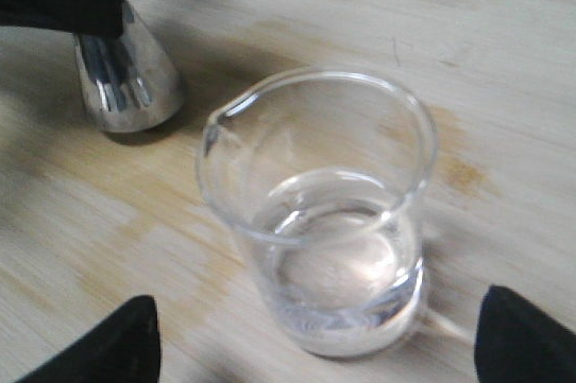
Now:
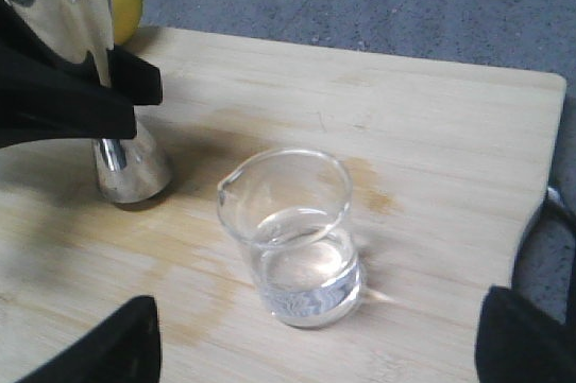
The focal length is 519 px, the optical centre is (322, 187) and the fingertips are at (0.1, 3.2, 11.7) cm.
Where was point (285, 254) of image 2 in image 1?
[307, 248]
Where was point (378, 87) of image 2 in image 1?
[484, 12]
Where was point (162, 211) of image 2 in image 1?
[163, 148]
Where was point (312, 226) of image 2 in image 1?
[358, 201]
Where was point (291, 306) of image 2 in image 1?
[307, 325]
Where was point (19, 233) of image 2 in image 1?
out of view
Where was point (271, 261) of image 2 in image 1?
[283, 257]
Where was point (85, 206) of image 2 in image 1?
[68, 126]
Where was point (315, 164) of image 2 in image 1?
[376, 104]
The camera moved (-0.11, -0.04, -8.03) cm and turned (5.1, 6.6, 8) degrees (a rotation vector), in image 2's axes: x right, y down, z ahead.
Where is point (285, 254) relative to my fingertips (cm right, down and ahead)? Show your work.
Match in image 1: (307, 248)
Lens distortion: small
Corrected for the turn = (307, 248) rotated by (-5.1, -6.6, -8) degrees = (258, 302)
Parallax in y = 302 − 254 = 48 px
Pixels from centre = 302 − 187 = 115 px
Depth = (focal length × move down − pixels from centre × move ahead) / parallax = (519 × (-0.04) − 115 × (-8.03)) / 48 = (-20.76 − (-923.45)) / 48 = 902.69 / 48 = 18.8 cm
Right of the camera = (x − centre x) × depth / focal length = (285 − 322) × 18.8 / 519 = -1.3 cm
Down from the camera = (y − centre y) × depth / focal length = (254 − 187) × 18.8 / 519 = 2.4 cm
From the fingertips = (right, down, depth) − fingertips = (-1.3, 2.4, 18.8) − (0.1, 3.2, 11.7) = (-1.4, -0.8, 7.1) cm
If I closed now, would that point be between the fingertips? no
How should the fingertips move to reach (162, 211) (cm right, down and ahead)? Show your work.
Match in image 1: (163, 148)
Lens distortion: small
Corrected for the turn = (163, 148) rotated by (-5.1, -6.6, -8) degrees = (94, 221)
Parallax in x = 94 − 162 = -68 px
Pixels from centre = 94 − 322 = -228 px
Depth = (focal length × move right − pixels from centre × move ahead) / parallax = (519 × (-0.11) − (-228) × (-8.03)) / (-68) = (-57.09 − 1830.84) / (-68) = -1887.93 / (-68) = 27.8 cm
Right of the camera = (x − centre x) × depth / focal length = (162 − 322) × 27.8 / 519 = -8.6 cm
Down from the camera = (y − centre y) × depth / focal length = (211 − 187) × 27.8 / 519 = 1.3 cm
From the fingertips = (right, down, depth) − fingertips = (-8.6, 1.3, 27.8) − (0.1, 3.2, 11.7) = (-8.7, -1.9, 16.1) cm
If I closed now, would that point be between the fingertips? no
